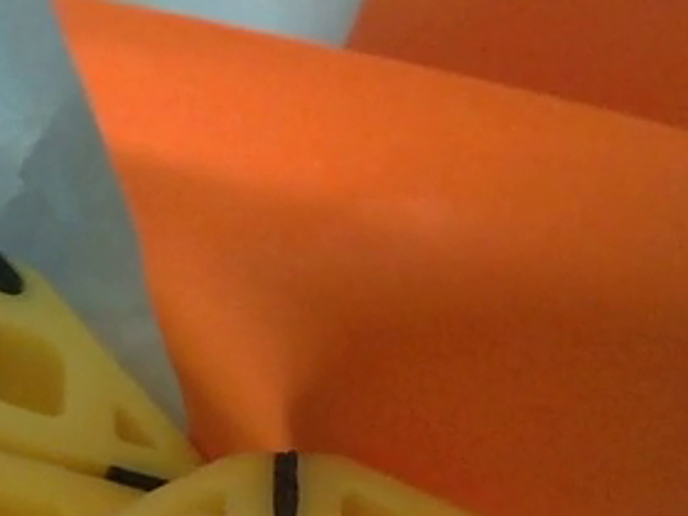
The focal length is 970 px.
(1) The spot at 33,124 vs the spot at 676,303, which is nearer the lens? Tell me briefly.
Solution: The spot at 676,303, I think.
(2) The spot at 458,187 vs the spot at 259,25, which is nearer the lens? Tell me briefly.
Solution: The spot at 458,187, I think.
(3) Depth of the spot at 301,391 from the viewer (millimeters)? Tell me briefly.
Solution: Depth: 96 millimetres.
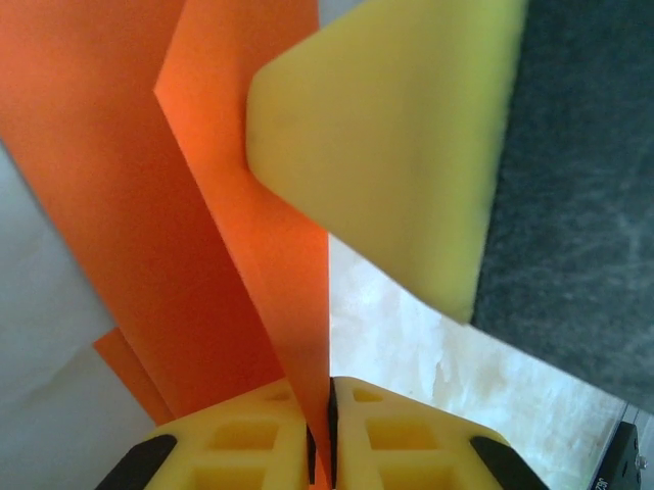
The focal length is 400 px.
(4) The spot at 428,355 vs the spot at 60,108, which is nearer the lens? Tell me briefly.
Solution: The spot at 60,108, I think.
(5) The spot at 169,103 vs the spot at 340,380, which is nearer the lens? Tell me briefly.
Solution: The spot at 169,103, I think.
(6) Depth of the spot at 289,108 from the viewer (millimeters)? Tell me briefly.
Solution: Depth: 51 millimetres.
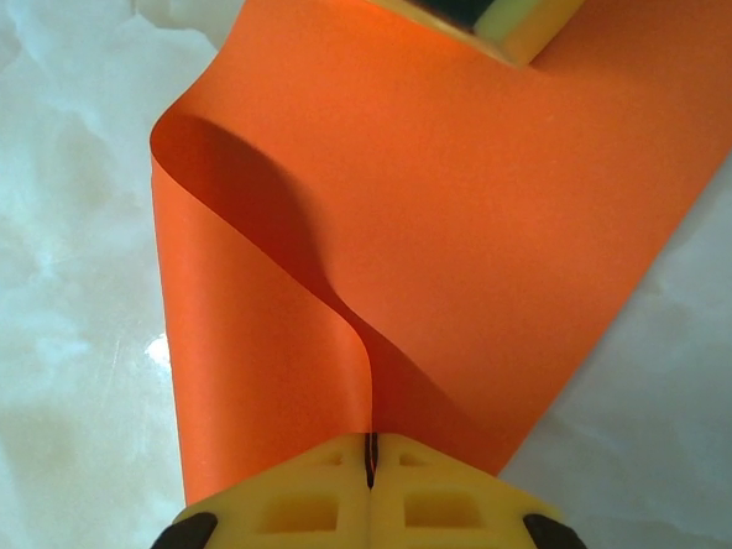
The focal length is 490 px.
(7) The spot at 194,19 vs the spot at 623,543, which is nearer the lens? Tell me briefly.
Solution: The spot at 623,543, I think.
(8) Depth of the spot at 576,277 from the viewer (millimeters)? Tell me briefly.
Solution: Depth: 87 millimetres.
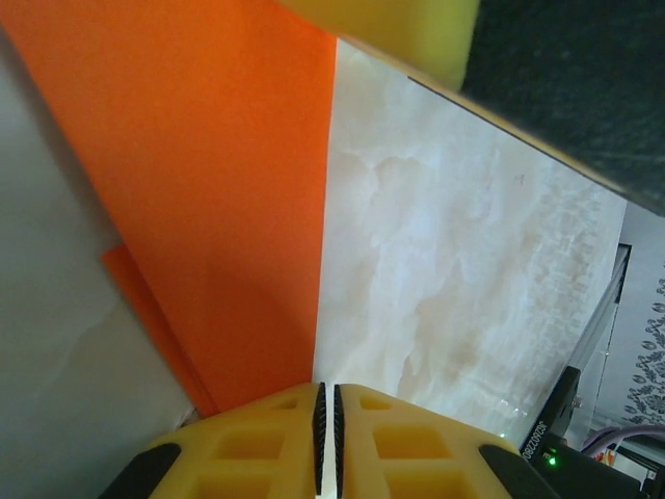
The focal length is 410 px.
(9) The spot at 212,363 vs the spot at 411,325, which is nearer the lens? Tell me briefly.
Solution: The spot at 212,363, I think.
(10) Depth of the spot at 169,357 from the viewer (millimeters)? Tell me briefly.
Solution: Depth: 67 millimetres.
